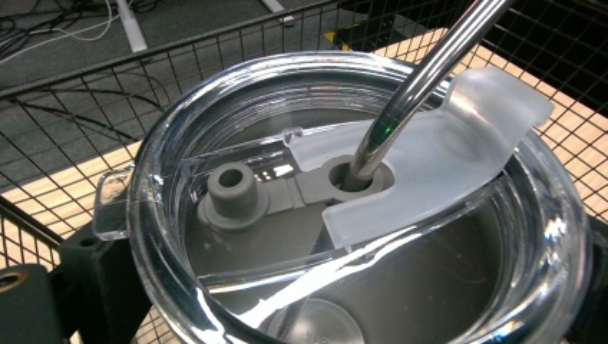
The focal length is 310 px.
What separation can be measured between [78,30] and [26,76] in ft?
1.200

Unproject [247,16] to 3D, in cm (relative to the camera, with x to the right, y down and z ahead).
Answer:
(-31.3, -85.7, 170.3)

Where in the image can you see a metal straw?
(422, 79)

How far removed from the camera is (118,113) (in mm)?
1239

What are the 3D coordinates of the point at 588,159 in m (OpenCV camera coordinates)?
(0.338, -0.015, 0.367)

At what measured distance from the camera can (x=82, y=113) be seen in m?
1.210

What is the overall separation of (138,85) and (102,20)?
56.8 cm

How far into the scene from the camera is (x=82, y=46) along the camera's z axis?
1463 millimetres

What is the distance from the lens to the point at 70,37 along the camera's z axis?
149.7 centimetres

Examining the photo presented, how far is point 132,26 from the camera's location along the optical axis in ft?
4.974

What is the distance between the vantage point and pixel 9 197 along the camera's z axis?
27.4cm

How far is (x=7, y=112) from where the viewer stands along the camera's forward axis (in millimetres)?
1186

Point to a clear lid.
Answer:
(359, 237)

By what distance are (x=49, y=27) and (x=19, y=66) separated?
30.1cm

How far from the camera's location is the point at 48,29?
1516mm
